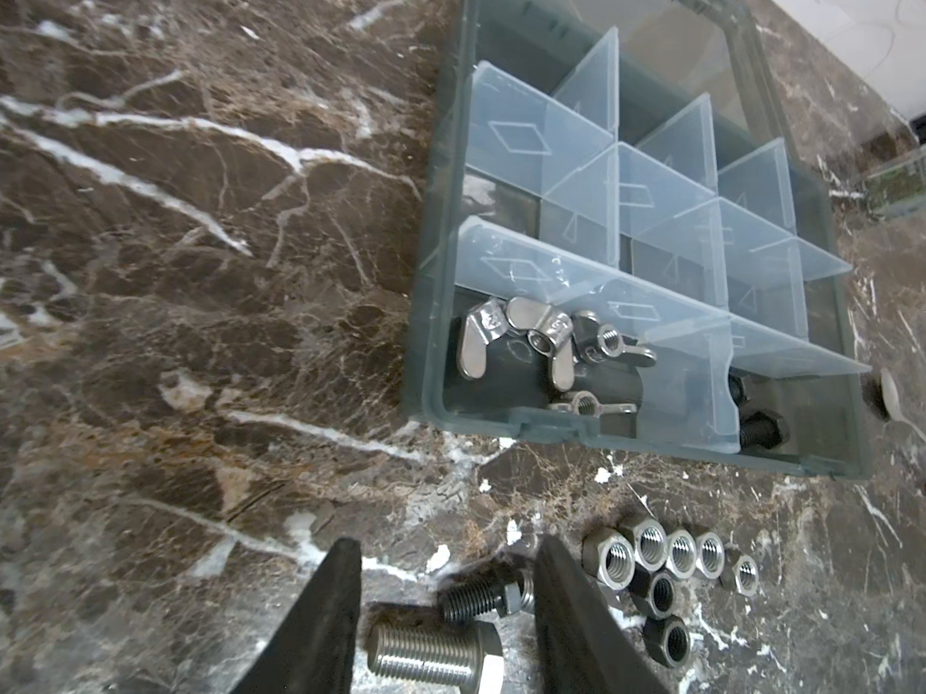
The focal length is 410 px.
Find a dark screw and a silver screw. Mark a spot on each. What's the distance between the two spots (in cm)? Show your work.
Dark screw: pixel (765, 432), depth ~ 26.0 cm
Silver screw: pixel (421, 655), depth ~ 15.2 cm
Offset in the image plane ~ 22.1 cm
Depth offset = 26.0 - 15.2 = 10.8 cm
Total distance = sqrt(offset in the image plane**2 + depth offset**2) = sqrt(22.1**2 + 10.8**2) = 24.6 cm
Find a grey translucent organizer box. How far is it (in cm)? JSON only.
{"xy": [633, 224], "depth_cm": 24.7}
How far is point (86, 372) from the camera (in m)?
0.136
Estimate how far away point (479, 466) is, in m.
0.192
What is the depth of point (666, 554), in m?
0.214
